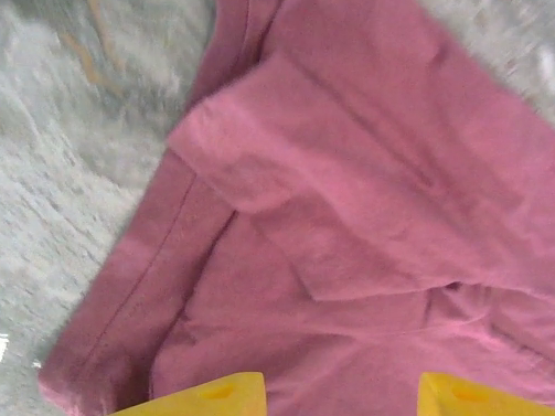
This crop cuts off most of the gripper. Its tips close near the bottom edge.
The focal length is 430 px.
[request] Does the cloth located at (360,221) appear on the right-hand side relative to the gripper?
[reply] yes
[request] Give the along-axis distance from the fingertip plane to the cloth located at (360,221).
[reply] It's 14.7 cm.
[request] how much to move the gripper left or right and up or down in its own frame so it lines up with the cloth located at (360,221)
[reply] Move 1.1 cm to the right and 2.4 cm down.
